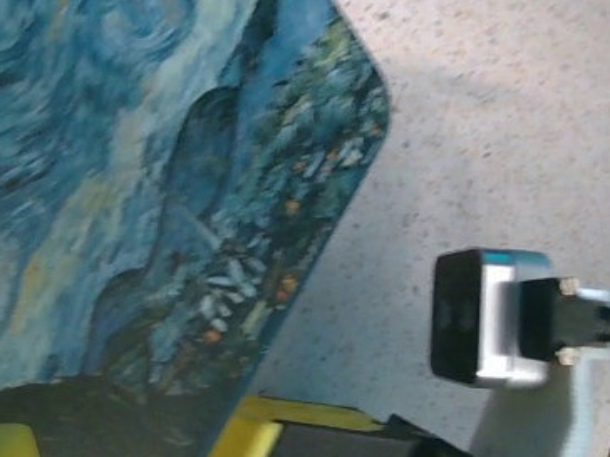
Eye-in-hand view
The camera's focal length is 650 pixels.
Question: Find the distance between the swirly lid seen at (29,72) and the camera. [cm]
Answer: Maybe 11.0 cm.

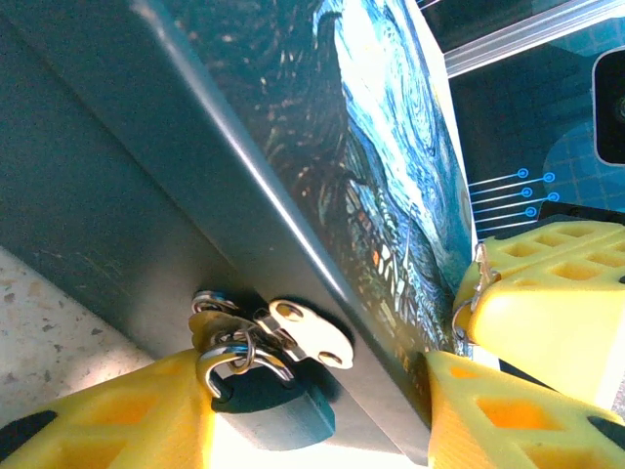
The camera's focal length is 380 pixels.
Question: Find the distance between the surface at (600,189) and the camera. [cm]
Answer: Maybe 63.7 cm.

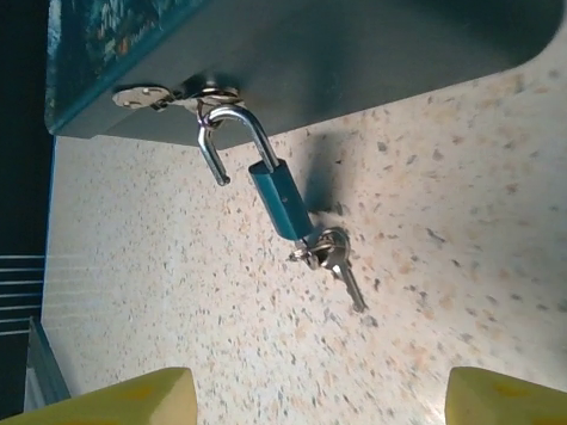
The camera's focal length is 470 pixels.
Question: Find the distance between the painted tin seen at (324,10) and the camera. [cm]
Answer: Maybe 8.3 cm.

